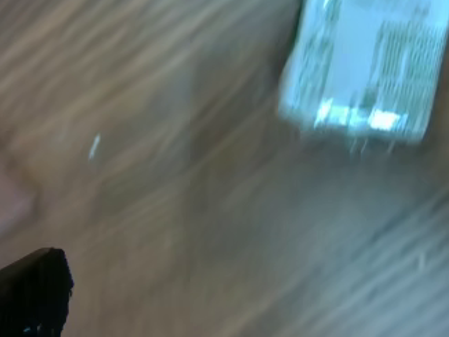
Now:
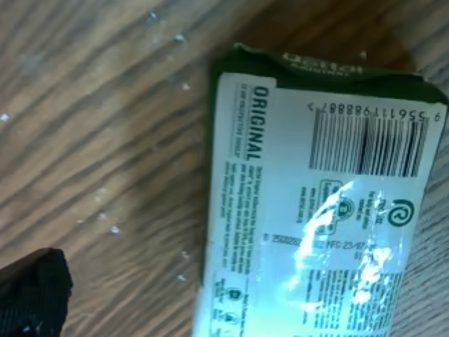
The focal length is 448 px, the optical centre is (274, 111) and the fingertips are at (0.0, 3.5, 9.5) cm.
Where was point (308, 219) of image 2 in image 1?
out of view
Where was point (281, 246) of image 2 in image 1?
out of view
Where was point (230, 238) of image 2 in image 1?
out of view
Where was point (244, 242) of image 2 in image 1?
out of view
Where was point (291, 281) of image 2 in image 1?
[368, 29]
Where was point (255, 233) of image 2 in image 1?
out of view
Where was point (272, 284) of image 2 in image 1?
[353, 33]
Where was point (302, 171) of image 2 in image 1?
out of view
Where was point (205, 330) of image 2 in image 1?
[293, 89]
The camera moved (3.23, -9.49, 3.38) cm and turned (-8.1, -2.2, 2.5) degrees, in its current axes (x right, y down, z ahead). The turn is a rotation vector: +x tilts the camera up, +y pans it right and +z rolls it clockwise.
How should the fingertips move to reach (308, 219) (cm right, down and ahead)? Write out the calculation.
Same point in image 1: out of view, so can't triangulate
Estimated depth ≈ 10.8 cm
Right of the camera = (x - centre x) * depth / focal length = (308 - 274) * 10.8 / 448 = 0.8 cm
Down from the camera = (y - centre y) * depth / focal length = (219 - 111) * 10.8 / 448 = 2.6 cm
From the fingertips = (right, down, depth) - fingertips = (0.8, 2.6, 10.8) - (0.0, 3.5, 9.5) = (0.8, -0.9, 1.3) cm
If I closed now, would that point be between the fingertips? no
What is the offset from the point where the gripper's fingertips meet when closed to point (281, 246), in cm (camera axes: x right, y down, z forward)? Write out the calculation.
Same point in image 1: out of view, so can't triangulate
Estimated depth ≈ 11.1 cm
Right of the camera = (x - centre x) * depth / focal length = (281 - 274) * 11.1 / 448 = 0.2 cm
Down from the camera = (y - centre y) * depth / focal length = (246 - 111) * 11.1 / 448 = 3.3 cm
From the fingertips = (right, down, depth) - fingertips = (0.2, 3.3, 11.1) - (0.0, 3.5, 9.5) = (0.2, -0.2, 1.6) cm
If I closed now, would that point be between the fingertips? no
